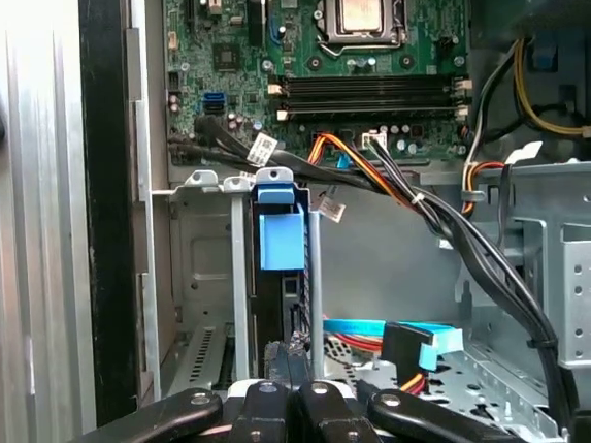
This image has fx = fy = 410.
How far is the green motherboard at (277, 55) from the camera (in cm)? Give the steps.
Real size ≈ 24.4 cm
Edge pixels: (166, 55), (466, 55)
Apparent size = 466 - 166 = 300 px
Depth = focal length × real size / apparent size = 410 × 24.4 / 300 = 33.3 cm
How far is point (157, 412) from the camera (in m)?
0.098
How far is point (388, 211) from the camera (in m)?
0.353
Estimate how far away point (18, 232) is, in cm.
34.5
